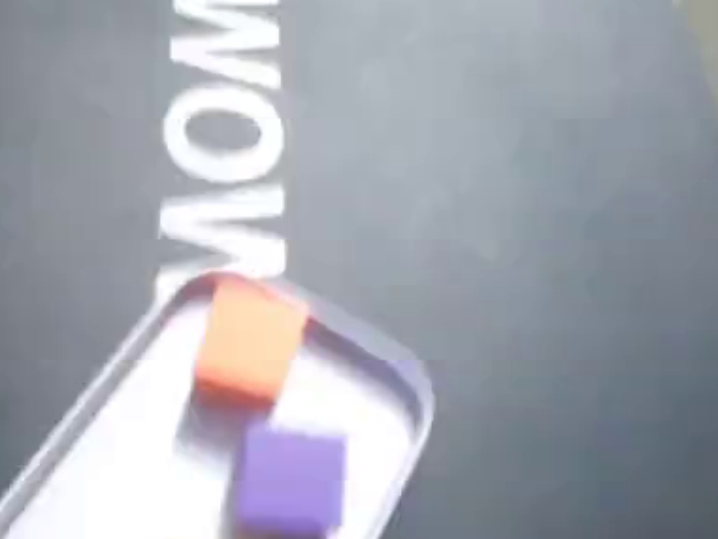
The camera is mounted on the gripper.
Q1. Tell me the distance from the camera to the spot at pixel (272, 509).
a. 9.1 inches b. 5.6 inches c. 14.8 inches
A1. b. 5.6 inches

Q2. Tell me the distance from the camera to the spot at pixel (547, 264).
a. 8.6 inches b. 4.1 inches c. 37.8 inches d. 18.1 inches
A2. a. 8.6 inches

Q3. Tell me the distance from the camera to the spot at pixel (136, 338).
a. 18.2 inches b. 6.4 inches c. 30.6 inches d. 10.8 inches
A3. b. 6.4 inches

